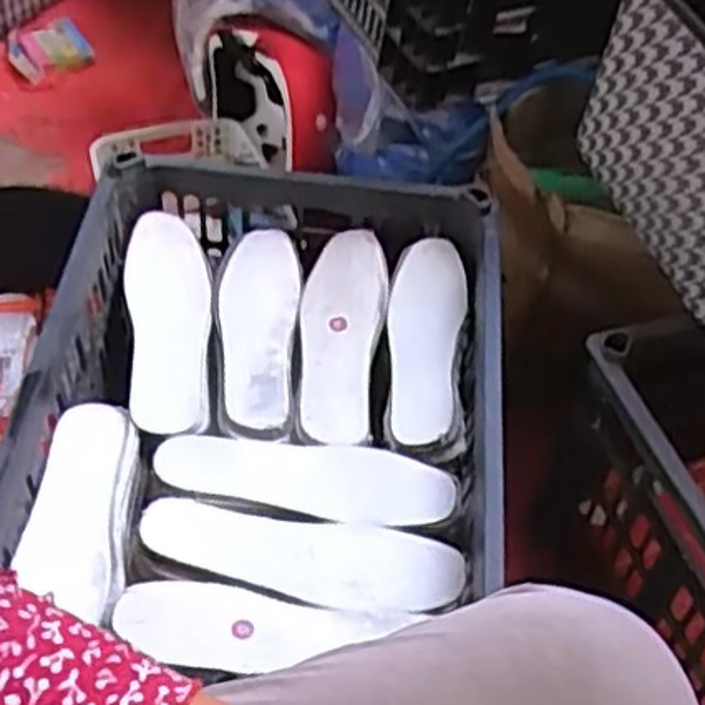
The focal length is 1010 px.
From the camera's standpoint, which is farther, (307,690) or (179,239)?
(179,239)

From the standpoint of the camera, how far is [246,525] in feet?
2.362

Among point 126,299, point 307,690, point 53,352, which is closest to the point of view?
point 307,690

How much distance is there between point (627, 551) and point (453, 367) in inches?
8.42

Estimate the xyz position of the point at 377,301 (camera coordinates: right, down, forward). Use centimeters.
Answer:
(2.1, -4.2, 88.1)

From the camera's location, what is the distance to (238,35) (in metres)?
1.195

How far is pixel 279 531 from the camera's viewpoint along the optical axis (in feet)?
2.357

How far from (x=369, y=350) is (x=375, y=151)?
0.334 meters

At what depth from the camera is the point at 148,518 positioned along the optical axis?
2.340ft

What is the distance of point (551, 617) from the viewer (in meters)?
0.417

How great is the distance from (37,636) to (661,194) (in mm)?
636

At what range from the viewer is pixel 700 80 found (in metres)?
0.742

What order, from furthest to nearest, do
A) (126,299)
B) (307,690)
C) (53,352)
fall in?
(126,299) > (53,352) > (307,690)

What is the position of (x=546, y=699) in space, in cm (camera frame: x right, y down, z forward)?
(7.8, 14.0, 39.3)

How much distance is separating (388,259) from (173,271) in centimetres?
20.1

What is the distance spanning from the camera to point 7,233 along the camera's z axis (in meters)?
1.040

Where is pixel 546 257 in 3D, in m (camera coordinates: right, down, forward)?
(0.178, -0.084, 0.939)

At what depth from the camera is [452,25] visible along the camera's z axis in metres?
0.898

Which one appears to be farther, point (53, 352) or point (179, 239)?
point (179, 239)

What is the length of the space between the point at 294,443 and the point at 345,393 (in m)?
0.066

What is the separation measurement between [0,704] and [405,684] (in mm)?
173

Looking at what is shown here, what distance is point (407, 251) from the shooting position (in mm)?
926
